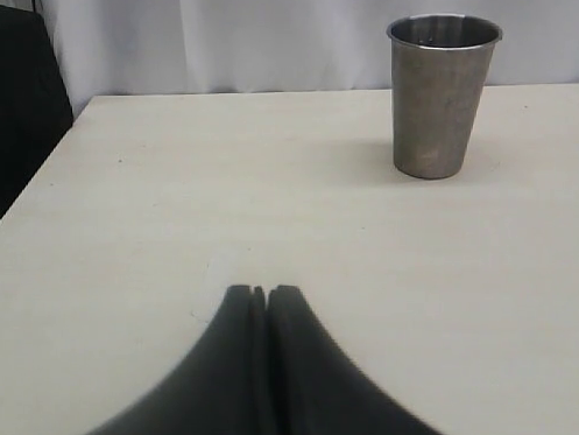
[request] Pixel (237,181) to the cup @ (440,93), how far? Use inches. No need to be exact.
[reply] Straight line: 8 in.
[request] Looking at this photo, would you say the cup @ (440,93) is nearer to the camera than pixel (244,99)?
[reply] yes
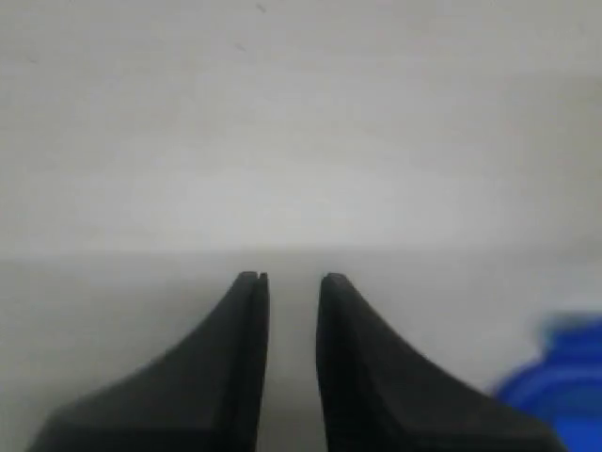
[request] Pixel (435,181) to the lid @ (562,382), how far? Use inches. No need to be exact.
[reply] Straight line: 3 in.
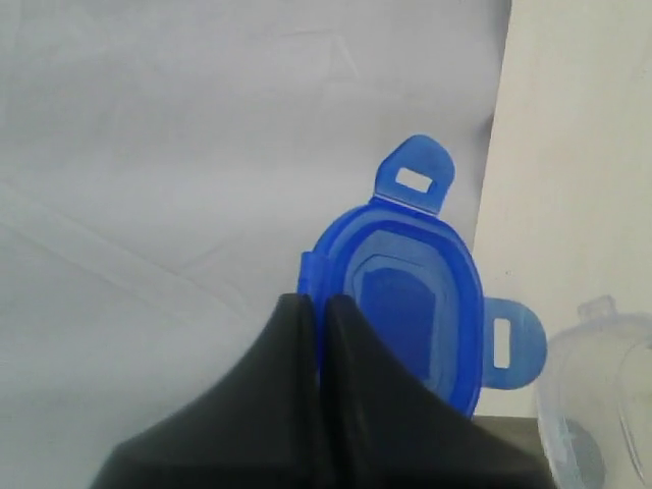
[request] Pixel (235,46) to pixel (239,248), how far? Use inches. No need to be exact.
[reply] Straight line: 7 in.
